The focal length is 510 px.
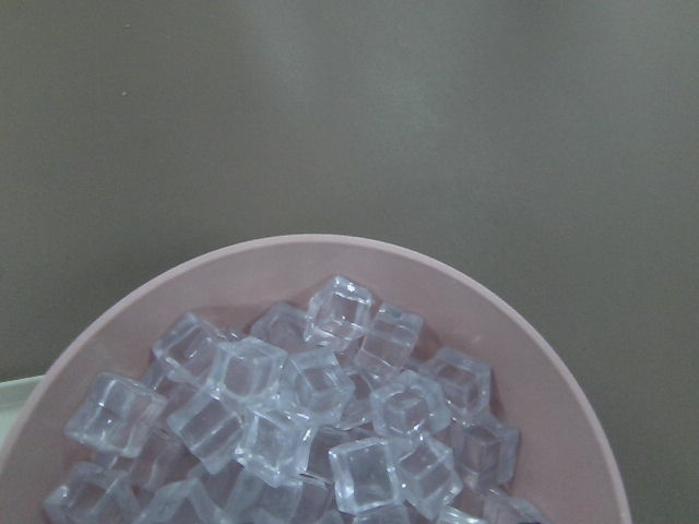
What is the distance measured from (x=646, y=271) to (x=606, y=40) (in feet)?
0.612

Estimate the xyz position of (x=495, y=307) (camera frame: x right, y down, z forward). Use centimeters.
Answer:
(5.4, 1.6, 18.8)

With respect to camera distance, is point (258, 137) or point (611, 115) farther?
point (611, 115)

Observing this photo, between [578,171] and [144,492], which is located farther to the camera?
[578,171]

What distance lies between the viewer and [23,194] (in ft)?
0.951

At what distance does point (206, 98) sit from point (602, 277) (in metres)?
0.271

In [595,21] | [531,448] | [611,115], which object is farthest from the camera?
[595,21]

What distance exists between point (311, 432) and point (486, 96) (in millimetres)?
262

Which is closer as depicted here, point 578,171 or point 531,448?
point 531,448

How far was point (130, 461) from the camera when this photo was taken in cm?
18.6

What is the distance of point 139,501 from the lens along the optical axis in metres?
0.188

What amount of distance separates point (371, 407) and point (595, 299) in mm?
172

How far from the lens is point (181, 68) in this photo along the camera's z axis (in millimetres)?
333

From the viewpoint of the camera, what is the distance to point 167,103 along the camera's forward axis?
32.2 centimetres

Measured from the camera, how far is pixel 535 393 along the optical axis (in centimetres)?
19.2

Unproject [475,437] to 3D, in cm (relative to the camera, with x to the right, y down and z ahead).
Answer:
(5.1, 7.0, 20.6)

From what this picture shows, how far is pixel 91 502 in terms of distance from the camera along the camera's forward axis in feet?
0.574

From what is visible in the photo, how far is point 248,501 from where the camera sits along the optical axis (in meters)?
0.189

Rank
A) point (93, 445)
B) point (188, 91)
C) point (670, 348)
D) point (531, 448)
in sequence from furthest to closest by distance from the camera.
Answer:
point (188, 91), point (670, 348), point (531, 448), point (93, 445)

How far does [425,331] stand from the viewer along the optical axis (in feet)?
0.711

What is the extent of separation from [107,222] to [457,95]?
0.779ft

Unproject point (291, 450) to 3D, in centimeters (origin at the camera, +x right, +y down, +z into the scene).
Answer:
(-2.2, 6.9, 18.8)

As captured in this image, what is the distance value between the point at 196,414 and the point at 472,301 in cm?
11.5
